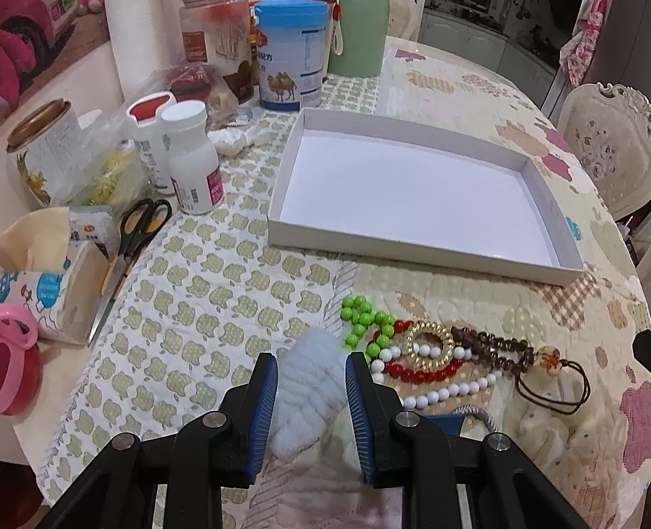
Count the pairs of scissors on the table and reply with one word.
One
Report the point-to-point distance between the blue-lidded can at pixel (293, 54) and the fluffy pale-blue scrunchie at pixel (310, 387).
~399 mm
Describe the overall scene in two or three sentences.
A two-fingered black gripper reaches over a table covered with patterned cloths. An empty white box sits on the table, with a pile of colourful beaded strands and a pale fluffy item near the gripper. Containers, bottles, scissors and other household items are gathered along the left and back, with ornate chairs and a kitchen beyond.
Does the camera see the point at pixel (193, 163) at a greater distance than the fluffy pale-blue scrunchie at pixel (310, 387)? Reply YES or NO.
YES
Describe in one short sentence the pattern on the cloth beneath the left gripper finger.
It is a white cloth with a repeating pattern of small grey-green animal-like shapes.
